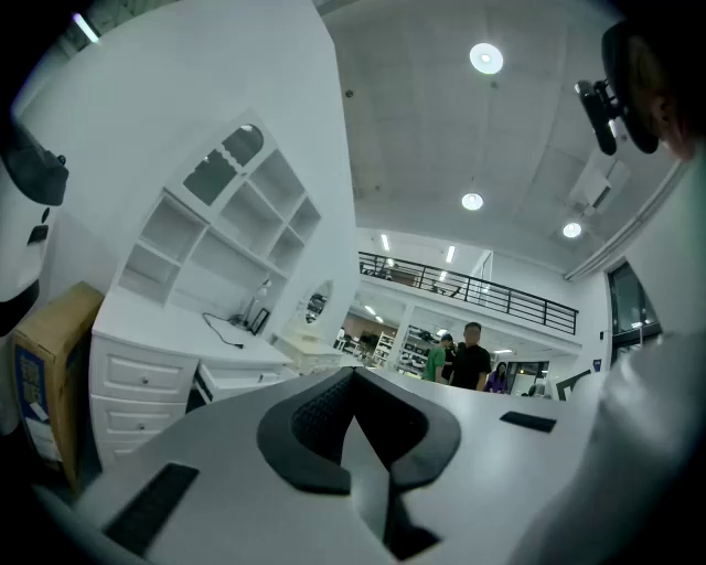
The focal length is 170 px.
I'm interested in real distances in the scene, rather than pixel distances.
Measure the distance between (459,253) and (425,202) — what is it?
2269 mm

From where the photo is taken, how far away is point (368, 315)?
6.037 meters

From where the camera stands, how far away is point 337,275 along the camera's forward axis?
7.871 feet

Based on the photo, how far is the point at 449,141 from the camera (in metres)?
3.136

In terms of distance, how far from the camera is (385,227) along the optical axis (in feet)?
19.521

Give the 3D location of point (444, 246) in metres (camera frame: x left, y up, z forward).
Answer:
(-3.391, 1.363, 5.616)

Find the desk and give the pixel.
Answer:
(167,331)

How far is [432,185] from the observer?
14.295 ft

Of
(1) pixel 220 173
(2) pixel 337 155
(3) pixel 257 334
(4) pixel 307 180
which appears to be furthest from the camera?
(2) pixel 337 155

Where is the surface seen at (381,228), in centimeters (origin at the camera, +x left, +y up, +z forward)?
(-109.5, 205.4, 603.7)

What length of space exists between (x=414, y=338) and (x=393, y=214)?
13.749 feet

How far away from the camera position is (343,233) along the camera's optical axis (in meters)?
2.263

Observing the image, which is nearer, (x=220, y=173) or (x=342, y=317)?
(x=220, y=173)

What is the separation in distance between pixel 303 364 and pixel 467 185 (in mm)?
5791

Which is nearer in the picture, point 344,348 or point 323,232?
point 323,232

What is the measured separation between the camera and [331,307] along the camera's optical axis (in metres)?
2.493

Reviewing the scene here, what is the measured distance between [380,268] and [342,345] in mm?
2992

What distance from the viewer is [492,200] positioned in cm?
379.4
